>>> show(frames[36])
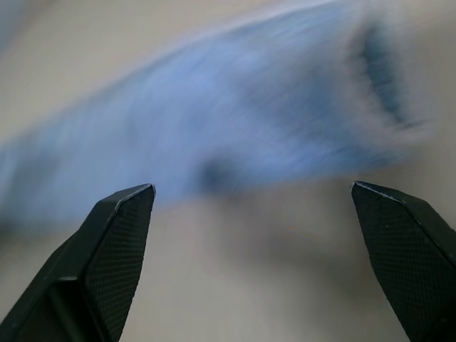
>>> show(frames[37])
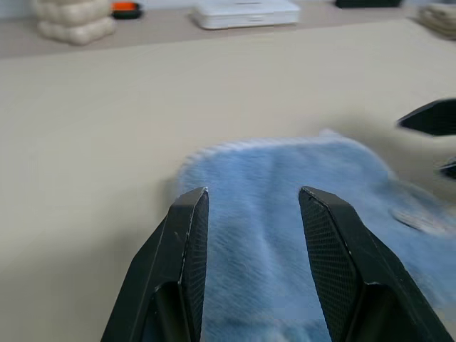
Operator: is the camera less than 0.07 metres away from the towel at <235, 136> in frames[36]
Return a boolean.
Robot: False
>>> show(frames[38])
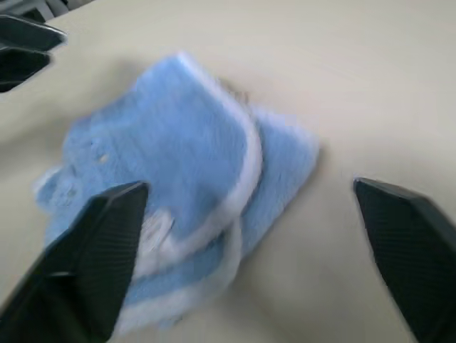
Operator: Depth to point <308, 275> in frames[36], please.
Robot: 0.100 metres.
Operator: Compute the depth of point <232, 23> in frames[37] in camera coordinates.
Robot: 0.487 metres.
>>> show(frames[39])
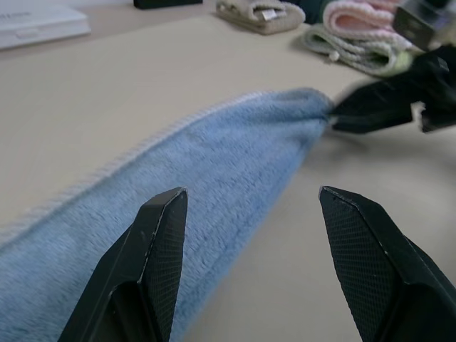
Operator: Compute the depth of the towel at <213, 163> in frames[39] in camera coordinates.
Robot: 0.206 metres.
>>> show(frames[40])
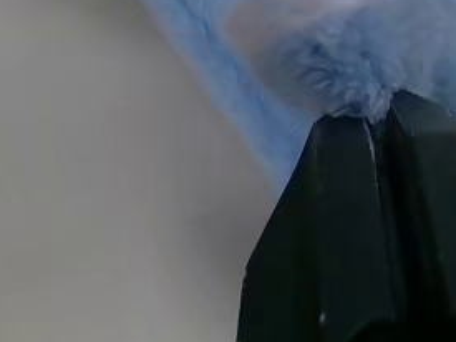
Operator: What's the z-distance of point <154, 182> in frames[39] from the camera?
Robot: 0.192 metres.
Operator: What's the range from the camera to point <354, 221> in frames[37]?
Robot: 0.072 metres.
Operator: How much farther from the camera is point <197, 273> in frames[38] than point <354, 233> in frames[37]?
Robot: 0.058 metres.
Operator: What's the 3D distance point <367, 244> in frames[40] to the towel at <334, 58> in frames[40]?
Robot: 0.042 metres.
